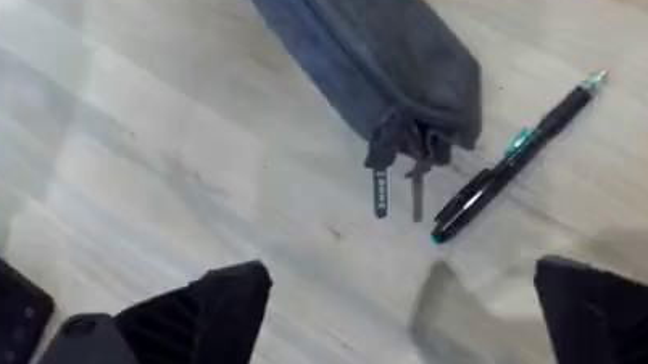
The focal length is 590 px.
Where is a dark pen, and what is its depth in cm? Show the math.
Pixel: (511, 157)
Edges: (432, 238), (598, 73)
Size in the image = √((598 − 432)² + (238 − 73)²) = 234 px
Physical size ≈ 14.0 cm
Distance from the camera = focal length × physical size / size in the image = 590 × 14.0 / 234 = 35.3 cm
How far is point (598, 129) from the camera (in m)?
0.35
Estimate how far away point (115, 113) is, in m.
0.45
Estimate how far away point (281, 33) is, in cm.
34.2
